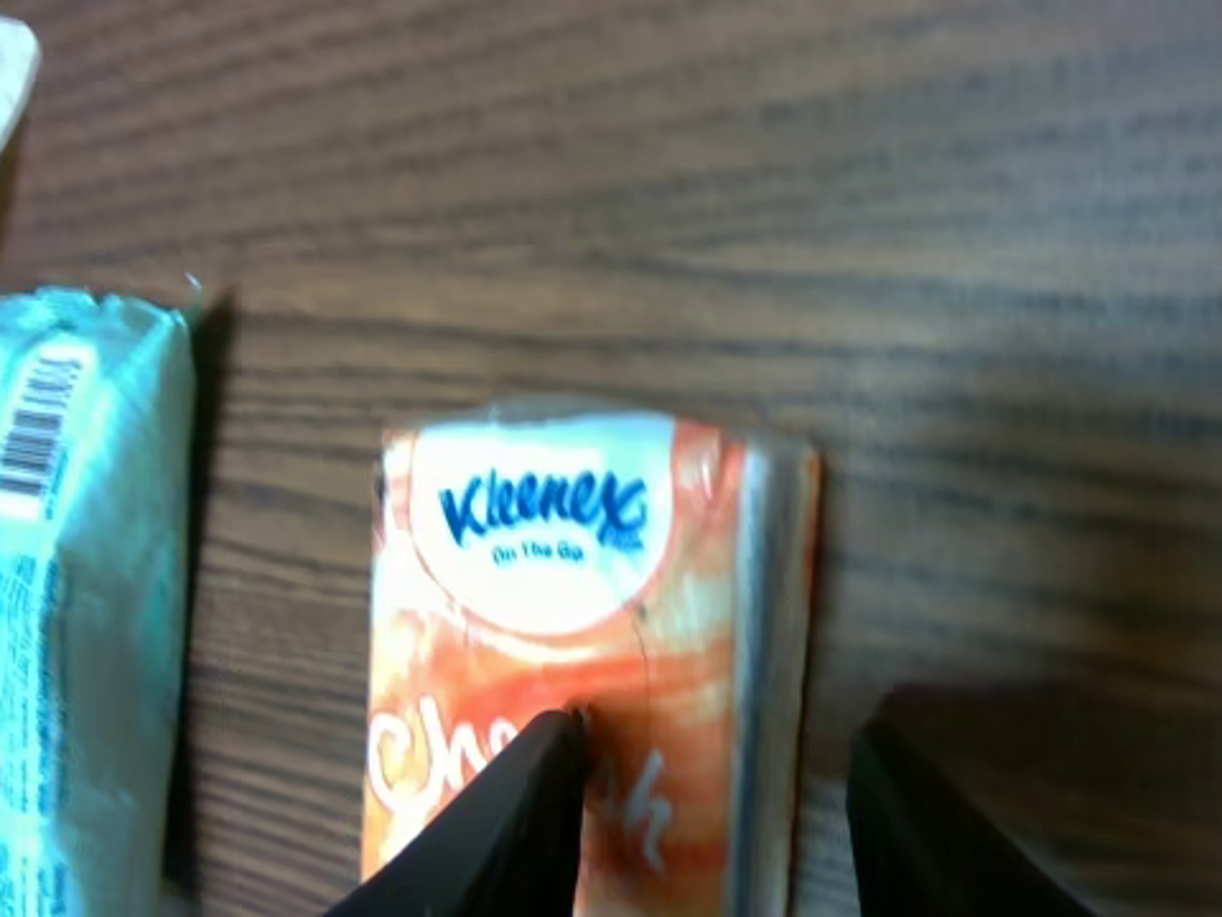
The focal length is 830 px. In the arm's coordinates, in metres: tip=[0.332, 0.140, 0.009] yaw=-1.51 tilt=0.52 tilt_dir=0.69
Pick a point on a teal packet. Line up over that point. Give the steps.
Teal packet: pixel (54, 370)
Going straight down, the gripper lands at: (722, 758)
Error right in the image ≈ -0.121 m
Error up in the image ≈ 0.047 m
Image right, in the arm's axes = (cos(yaw), sin(yaw)) = (cos(-1.51), sin(-1.51)) = (0.061, -0.998)
Image up, in the arm's axes = (-sin(yaw), cos(yaw)) = (0.998, 0.061)
Move = error right × image right + error up × image up = -0.121 × (0.061, -0.998) + 0.047 × (0.998, 0.061) = (0.040, 0.124) m
New position = tip + move = (0.332, 0.140) + (0.040, 0.124) = (0.372, 0.264) m
Distance to move = √(0.040² + 0.124²) = 0.130 m
Already lined up (within 0.02 m)? 0.130 ≥ 0.02, so no
